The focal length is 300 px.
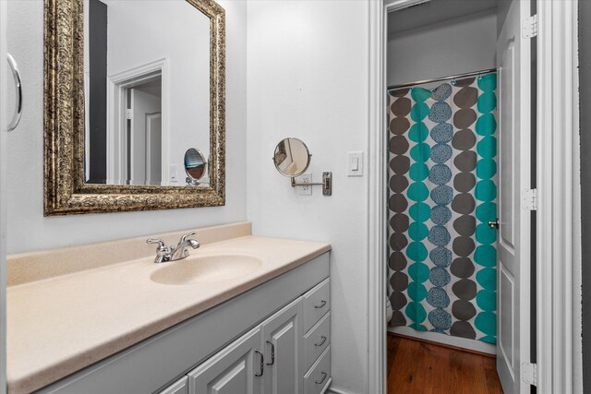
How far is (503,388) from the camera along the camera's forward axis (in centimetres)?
162

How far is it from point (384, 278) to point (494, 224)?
0.83 m

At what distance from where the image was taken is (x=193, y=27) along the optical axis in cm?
146

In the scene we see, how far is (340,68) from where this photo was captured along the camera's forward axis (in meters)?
1.52

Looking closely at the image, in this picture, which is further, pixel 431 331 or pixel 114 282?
pixel 431 331

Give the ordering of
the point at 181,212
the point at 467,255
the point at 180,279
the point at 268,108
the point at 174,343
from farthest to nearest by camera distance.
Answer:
the point at 467,255 > the point at 268,108 > the point at 181,212 > the point at 180,279 > the point at 174,343

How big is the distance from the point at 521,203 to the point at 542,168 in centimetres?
17

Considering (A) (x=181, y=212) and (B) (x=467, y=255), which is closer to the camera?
(A) (x=181, y=212)

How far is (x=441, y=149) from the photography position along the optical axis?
7.06ft

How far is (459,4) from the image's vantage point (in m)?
2.12

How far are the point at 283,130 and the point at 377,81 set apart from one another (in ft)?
1.78

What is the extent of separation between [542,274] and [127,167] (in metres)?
1.69

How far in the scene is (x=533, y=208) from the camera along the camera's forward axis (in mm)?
1258

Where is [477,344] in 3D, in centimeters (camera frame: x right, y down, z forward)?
(122, 99, 204)

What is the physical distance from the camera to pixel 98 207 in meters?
1.06

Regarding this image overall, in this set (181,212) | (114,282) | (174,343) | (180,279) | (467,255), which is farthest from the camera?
(467,255)

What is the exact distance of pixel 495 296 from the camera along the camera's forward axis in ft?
6.60

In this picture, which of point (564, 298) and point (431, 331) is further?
point (431, 331)

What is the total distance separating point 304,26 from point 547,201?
1.38m

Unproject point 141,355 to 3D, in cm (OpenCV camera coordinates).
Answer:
(-32, 33, 63)

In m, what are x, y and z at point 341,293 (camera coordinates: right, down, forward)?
(0.23, 0.49, 1.53)

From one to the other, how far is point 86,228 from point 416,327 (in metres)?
2.15

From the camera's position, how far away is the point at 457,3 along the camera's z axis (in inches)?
82.9
